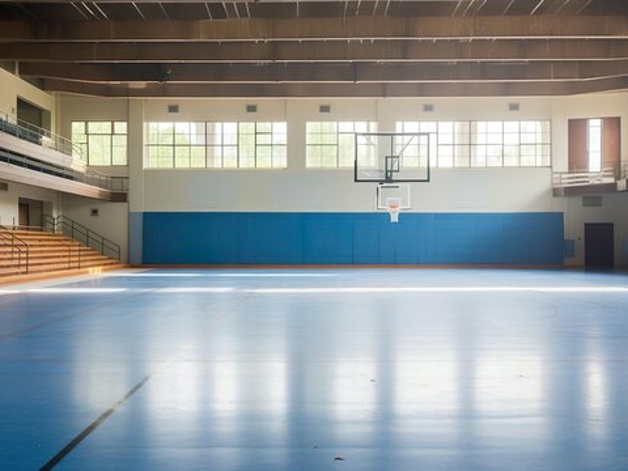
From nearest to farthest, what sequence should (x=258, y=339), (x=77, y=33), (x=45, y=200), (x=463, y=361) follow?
(x=463, y=361)
(x=258, y=339)
(x=77, y=33)
(x=45, y=200)

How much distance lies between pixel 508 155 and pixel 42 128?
26.1 m

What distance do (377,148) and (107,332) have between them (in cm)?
2758

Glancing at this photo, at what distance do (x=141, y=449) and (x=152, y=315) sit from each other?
26.8 feet

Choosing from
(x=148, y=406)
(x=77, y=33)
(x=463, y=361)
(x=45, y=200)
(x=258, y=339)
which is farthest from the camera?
(x=45, y=200)

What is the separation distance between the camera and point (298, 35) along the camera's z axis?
22.4 m

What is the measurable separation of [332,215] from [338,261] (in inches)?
108

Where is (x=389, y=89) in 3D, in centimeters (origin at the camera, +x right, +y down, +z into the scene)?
(427, -832, 3482)

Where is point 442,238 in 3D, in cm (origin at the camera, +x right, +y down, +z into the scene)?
(751, 19, 3588)

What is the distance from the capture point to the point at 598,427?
492 centimetres

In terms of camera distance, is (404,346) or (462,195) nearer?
(404,346)

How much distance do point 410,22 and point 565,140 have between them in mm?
17163

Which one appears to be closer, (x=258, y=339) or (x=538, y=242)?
(x=258, y=339)

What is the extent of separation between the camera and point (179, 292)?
59.3 feet

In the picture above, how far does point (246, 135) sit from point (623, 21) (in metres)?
20.0

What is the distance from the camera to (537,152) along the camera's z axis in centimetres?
3596

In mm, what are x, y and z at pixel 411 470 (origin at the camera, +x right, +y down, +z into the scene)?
(630, 1526, 3973)

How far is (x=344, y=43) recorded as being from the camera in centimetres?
2585

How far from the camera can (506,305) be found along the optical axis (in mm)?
14484

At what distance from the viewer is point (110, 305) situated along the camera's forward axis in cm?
1421

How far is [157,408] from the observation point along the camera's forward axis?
529 centimetres

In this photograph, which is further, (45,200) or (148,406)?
(45,200)

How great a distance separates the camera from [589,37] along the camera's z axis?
2307 centimetres
